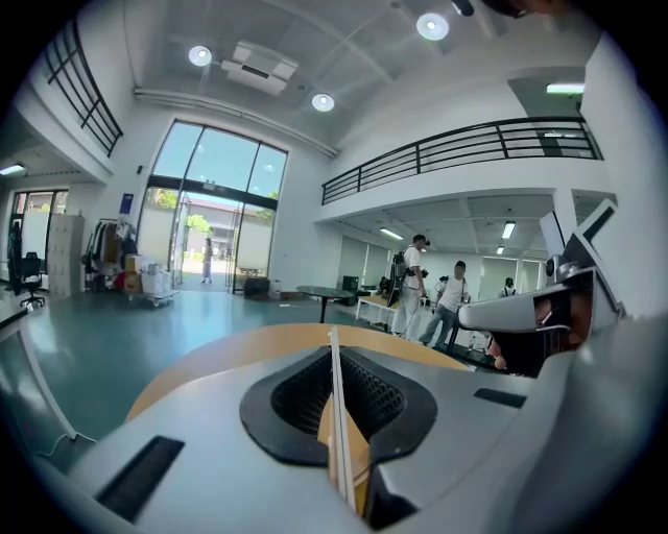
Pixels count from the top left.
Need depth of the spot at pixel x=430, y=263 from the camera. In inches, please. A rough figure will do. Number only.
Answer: 219
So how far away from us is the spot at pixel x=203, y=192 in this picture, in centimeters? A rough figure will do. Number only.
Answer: 277
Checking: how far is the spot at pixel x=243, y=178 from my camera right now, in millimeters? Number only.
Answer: 3265
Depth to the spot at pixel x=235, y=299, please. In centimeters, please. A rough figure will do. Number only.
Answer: 309
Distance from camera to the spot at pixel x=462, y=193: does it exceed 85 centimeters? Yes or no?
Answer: yes
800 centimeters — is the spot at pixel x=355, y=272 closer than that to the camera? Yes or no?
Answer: yes
